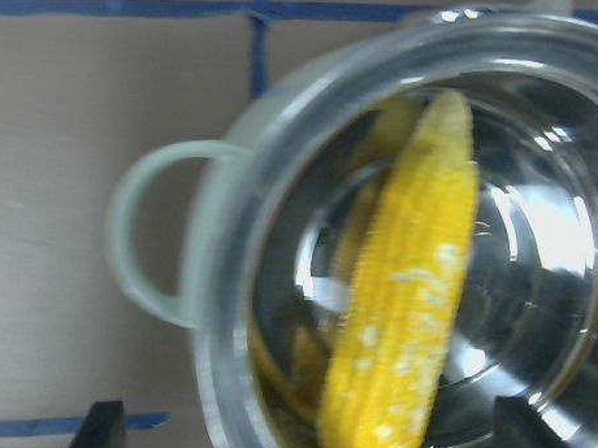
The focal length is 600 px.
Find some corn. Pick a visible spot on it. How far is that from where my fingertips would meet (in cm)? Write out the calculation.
Where the fingertips would meet: pixel (303, 413), depth: about 16.0 cm
Corn: pixel (407, 278), depth: about 26.4 cm
Forward = object depth - fingertip depth = 26.4 - 16.0 = 10.4 cm
Right of the fingertips: about 5.4 cm
Down from the fingertips: about -2.2 cm
Distance = sqrt(forward^2 + right^2 + down^2) = sqrt(10.4^2 + 5.4^2 + (-2.2)^2) = 11.9 cm
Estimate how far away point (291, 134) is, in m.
0.217
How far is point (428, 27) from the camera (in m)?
0.217
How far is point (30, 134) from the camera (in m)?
0.335
